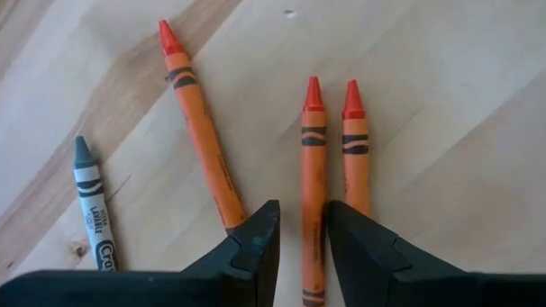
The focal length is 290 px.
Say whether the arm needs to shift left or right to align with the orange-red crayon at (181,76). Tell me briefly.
I'm going with left.

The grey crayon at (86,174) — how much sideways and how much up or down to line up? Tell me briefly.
8.8 cm left and 1.2 cm up, then it's aligned.

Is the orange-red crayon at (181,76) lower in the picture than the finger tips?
No.

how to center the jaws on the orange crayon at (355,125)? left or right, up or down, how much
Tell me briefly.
The move is 1.4 cm right and 3.5 cm up.

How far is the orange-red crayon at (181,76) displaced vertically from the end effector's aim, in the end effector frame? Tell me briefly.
Just 5.0 cm up.

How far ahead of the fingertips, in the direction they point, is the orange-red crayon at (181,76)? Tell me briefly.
1.1 cm.

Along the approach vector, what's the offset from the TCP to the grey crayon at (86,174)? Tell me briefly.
1.0 cm.

